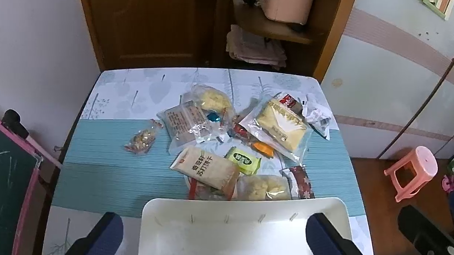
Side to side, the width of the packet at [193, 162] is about 5.9cm.
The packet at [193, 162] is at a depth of 42.6cm.
